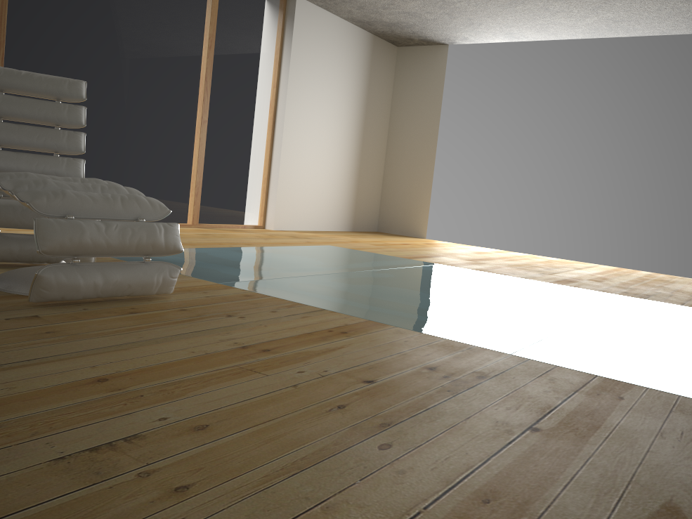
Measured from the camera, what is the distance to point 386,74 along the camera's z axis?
7.97 metres

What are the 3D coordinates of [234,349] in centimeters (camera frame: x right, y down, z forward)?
(-33, 27, 186)

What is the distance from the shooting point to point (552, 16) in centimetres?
612

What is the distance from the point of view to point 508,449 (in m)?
1.32

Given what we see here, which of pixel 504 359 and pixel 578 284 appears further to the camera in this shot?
pixel 578 284

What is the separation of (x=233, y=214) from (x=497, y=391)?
491cm

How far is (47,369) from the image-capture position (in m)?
1.51

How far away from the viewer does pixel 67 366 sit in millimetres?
1549

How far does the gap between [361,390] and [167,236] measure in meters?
1.17

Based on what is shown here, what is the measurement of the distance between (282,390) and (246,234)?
4.29 m

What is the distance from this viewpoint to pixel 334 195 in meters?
7.43

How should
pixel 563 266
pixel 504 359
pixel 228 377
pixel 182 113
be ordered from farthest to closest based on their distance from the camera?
pixel 563 266 > pixel 182 113 > pixel 504 359 > pixel 228 377

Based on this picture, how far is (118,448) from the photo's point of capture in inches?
44.6

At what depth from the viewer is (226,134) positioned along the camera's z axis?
6.05m

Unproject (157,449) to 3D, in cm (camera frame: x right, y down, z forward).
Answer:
(-34, 34, 114)

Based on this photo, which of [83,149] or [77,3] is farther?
[77,3]

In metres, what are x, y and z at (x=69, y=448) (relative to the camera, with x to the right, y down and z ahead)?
(-0.49, 0.33, 1.11)

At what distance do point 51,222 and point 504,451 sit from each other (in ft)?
5.32

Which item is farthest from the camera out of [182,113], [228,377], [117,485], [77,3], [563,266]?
[563,266]

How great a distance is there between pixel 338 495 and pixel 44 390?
727 mm

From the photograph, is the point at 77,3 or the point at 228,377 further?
the point at 77,3

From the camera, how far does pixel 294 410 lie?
1413 millimetres

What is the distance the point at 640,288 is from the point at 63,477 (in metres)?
4.61
